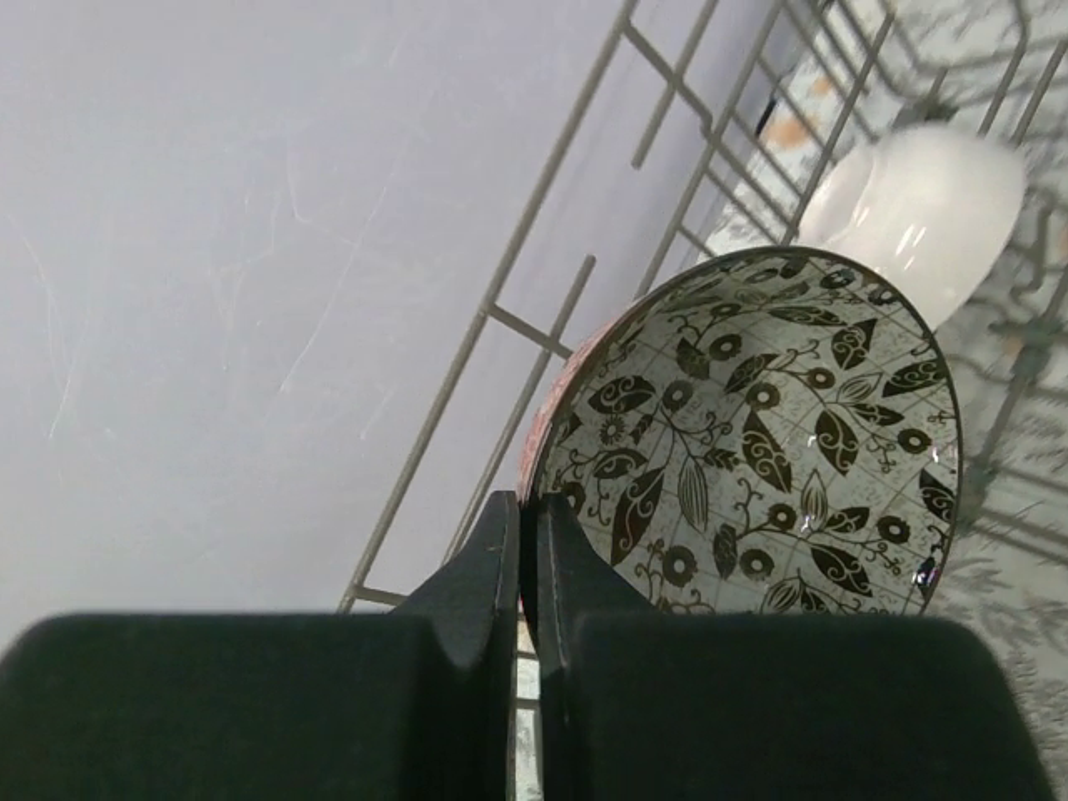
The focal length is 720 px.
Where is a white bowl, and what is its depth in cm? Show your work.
Pixel: (915, 209)
Endpoints: (846, 157), (997, 255)
Size in pixels = √((997 - 846)² + (255 - 157)²) = 180 px
Real size ≈ 8.1 cm
Distance from the camera = focal length × real size / size in pixels = 720 × 8.1 / 180 = 32.4 cm
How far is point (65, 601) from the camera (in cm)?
41.3
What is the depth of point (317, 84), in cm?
40.3
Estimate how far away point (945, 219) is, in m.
0.301
